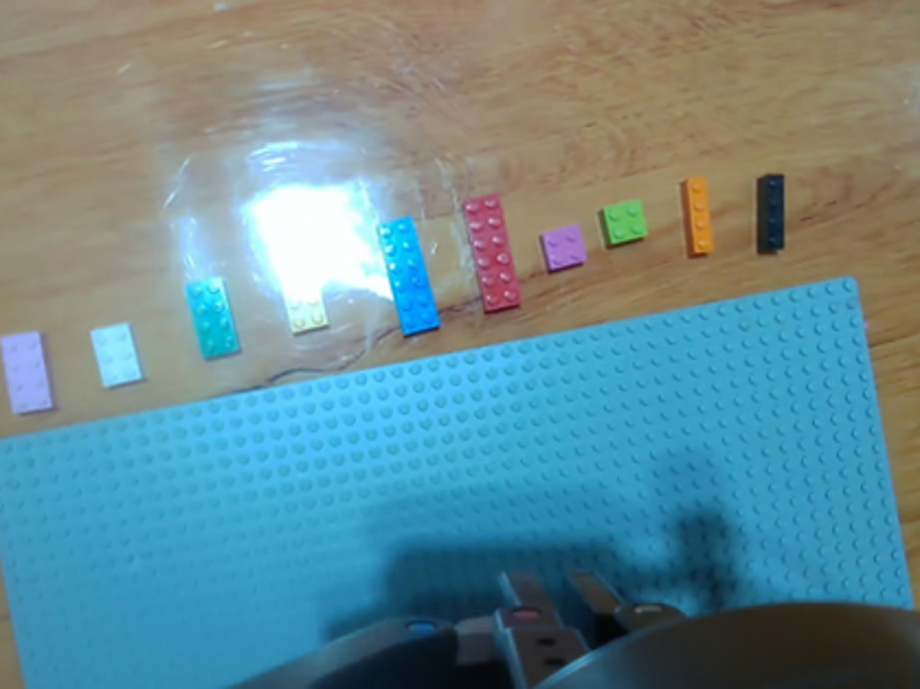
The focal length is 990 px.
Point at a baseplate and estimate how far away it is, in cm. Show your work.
Position in the image: (648, 450)
Edges: (13, 619), (884, 452)
Apparent span = sqrt((884 - 13)^2 + (619 - 452)^2) = 887 px
Real span: about 38.4 cm
Distance = focal length * real span / apparent span = 990 * 38.4 / 887 = 42.9 cm
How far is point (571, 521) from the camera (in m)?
0.432
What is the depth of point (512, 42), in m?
0.429
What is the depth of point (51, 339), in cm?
42.3
